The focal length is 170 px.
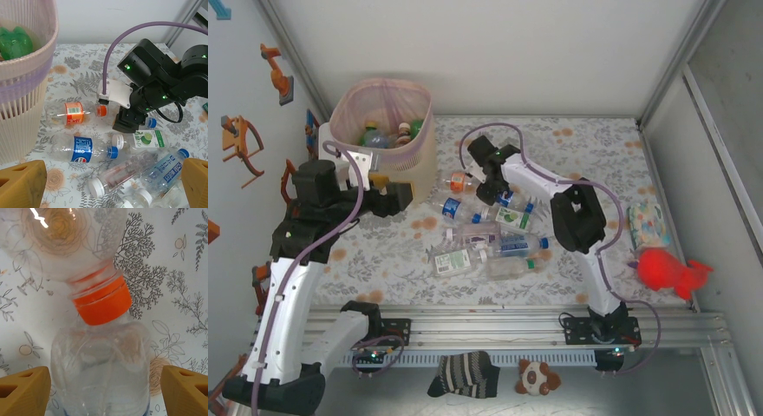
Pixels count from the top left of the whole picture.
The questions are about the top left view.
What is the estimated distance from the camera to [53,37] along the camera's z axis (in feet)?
0.587

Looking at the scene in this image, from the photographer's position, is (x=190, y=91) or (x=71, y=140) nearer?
(x=190, y=91)

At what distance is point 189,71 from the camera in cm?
25.2

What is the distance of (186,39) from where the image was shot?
3.031ft

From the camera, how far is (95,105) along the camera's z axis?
515mm

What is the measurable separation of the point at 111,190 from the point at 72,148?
0.450 feet

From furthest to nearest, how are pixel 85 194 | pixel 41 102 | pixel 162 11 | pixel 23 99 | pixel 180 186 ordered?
pixel 162 11, pixel 180 186, pixel 85 194, pixel 41 102, pixel 23 99

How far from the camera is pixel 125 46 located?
0.773m

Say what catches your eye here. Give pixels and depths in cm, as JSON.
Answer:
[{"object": "green bottle", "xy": [15, 41], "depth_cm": 30.9}]

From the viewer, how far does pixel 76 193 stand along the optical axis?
0.371 m

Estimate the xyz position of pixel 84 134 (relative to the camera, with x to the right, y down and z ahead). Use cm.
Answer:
(-5.2, 8.1, 45.9)

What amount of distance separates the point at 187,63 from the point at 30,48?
0.282 metres

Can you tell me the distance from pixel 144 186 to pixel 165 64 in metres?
0.309

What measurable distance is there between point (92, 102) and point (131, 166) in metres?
0.217

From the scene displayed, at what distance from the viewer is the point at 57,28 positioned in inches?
7.44

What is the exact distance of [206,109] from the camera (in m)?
0.671

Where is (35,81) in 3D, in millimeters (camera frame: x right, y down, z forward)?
(-76, -25, 193)

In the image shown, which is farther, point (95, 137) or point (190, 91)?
point (95, 137)
